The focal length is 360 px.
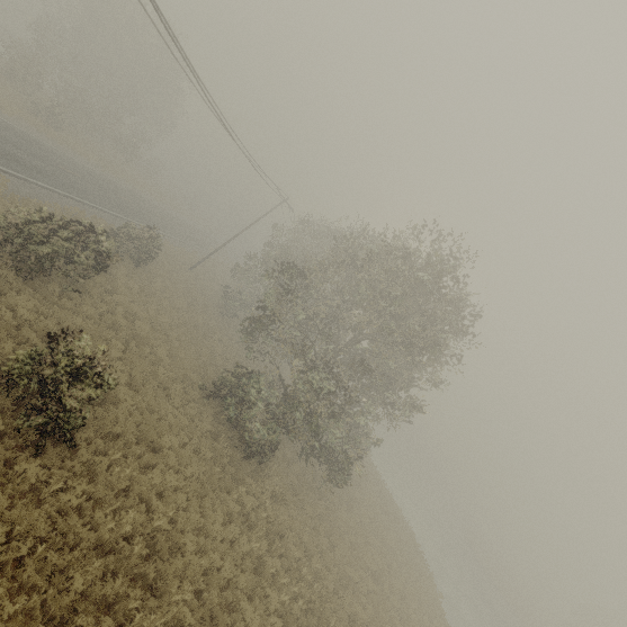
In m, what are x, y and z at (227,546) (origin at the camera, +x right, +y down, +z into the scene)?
(-2.91, 7.84, 12.37)

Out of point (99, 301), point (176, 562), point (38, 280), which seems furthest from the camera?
point (99, 301)

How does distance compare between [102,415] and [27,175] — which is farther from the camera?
[27,175]

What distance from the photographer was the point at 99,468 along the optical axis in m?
10.6

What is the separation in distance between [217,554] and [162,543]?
2.53 meters

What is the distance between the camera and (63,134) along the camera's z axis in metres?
32.9

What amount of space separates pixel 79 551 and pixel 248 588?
243 inches

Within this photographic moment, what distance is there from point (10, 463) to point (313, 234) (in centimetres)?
2436

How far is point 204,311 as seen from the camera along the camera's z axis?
29.3 metres

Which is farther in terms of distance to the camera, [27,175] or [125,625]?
[27,175]

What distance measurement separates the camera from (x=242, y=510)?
1515 centimetres

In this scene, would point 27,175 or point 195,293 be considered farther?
point 195,293

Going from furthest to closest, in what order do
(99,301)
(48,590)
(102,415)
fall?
(99,301), (102,415), (48,590)

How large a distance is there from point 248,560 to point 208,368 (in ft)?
36.9

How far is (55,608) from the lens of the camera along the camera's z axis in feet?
24.5

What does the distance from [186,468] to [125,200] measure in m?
29.0

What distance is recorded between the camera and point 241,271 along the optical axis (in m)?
32.6

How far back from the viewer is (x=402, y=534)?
3003 cm
